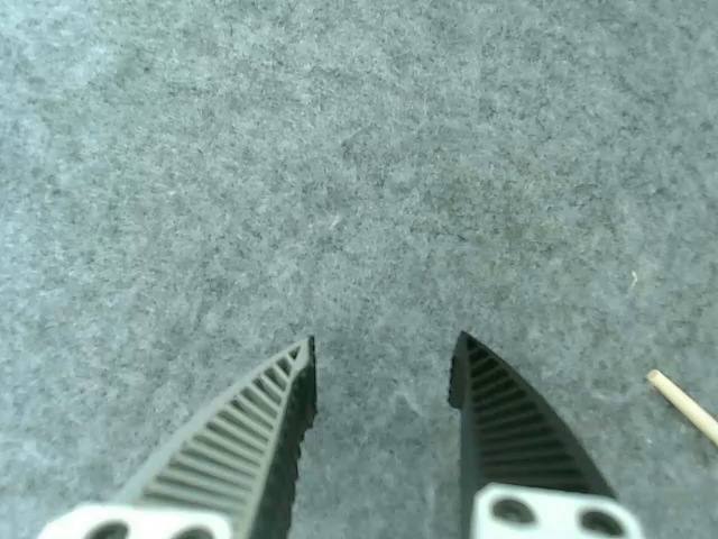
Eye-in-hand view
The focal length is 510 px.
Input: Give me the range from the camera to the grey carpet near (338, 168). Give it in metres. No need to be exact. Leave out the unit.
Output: 0.16
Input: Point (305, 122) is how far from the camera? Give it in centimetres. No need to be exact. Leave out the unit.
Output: 16
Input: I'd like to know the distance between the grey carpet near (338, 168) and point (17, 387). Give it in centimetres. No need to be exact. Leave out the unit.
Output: 11
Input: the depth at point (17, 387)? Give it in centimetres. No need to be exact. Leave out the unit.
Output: 13
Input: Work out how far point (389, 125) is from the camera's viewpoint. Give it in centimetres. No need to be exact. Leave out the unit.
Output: 16
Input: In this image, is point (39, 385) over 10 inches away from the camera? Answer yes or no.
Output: no
